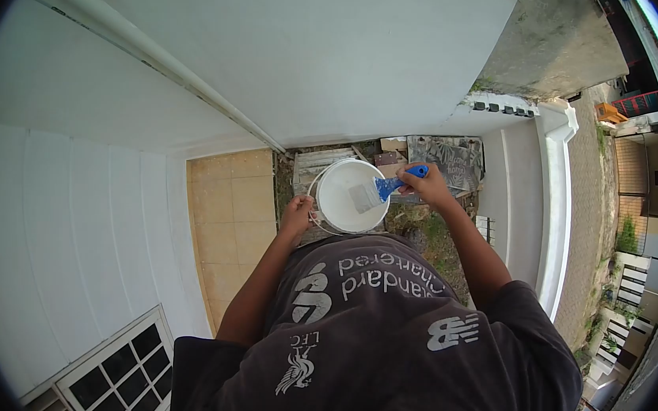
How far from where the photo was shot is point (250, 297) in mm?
388

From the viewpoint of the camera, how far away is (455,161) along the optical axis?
76.72 inches

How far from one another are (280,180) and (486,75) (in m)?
1.798

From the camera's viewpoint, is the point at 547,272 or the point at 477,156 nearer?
the point at 547,272

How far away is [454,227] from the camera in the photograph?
1.380ft

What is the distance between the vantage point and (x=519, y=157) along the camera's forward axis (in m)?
1.487

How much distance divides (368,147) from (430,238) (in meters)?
1.017

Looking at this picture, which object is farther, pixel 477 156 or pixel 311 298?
pixel 477 156

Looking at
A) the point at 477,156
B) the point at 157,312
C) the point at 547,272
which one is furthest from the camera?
the point at 477,156

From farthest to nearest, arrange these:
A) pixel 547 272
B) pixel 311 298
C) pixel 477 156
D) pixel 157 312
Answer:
pixel 477 156 > pixel 157 312 > pixel 547 272 > pixel 311 298

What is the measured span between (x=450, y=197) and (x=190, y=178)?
2263mm

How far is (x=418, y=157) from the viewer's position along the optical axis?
199.5 cm

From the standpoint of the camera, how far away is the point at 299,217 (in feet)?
1.735

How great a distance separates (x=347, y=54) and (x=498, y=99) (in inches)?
37.82

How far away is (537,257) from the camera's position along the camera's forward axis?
4.144 feet

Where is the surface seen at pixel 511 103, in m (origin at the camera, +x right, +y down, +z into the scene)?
(1.153, -0.633, 1.117)

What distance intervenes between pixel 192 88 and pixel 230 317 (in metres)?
0.666

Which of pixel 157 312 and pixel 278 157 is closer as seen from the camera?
pixel 157 312

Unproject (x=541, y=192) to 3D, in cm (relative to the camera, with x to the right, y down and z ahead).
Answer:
(148.4, -7.4, 122.1)

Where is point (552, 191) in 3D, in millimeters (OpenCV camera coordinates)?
(1507, -75, 1117)

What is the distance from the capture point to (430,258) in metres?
2.110

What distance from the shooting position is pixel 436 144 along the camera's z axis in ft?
6.467

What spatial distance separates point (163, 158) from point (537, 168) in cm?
288.4
